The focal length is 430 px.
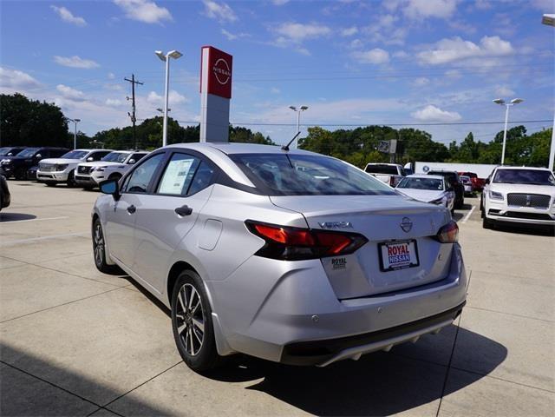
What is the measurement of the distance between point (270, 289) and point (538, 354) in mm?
2718

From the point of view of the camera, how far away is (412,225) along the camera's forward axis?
2.78 metres

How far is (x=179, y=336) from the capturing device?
10.5 ft

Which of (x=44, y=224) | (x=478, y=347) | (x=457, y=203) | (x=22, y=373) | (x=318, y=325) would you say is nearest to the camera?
(x=318, y=325)

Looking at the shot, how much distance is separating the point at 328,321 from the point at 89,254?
509cm

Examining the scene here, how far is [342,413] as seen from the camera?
2.67 metres

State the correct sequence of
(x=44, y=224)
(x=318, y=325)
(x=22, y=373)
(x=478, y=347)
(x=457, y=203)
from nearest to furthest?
(x=318, y=325), (x=22, y=373), (x=478, y=347), (x=44, y=224), (x=457, y=203)

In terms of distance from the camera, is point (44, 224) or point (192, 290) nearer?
point (192, 290)

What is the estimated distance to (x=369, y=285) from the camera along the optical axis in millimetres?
2557

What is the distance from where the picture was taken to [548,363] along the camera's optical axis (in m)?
3.52

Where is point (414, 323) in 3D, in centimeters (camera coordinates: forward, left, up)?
(273, -86, -72)

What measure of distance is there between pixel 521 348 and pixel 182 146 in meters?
3.47

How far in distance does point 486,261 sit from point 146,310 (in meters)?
5.78

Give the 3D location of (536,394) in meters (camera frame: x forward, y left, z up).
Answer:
(3.02, -1.80, -1.29)

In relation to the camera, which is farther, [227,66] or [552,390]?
[227,66]

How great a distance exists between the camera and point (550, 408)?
2.86 m

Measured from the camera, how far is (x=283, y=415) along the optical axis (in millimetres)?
2613

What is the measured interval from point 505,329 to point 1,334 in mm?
4568

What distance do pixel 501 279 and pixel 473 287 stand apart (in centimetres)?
85

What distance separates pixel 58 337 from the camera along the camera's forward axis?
356 centimetres

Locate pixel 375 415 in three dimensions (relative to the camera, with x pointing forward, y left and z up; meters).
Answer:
(2.66, -0.60, -1.27)

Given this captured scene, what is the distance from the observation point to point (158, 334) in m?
3.72

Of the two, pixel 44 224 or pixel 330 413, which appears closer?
pixel 330 413
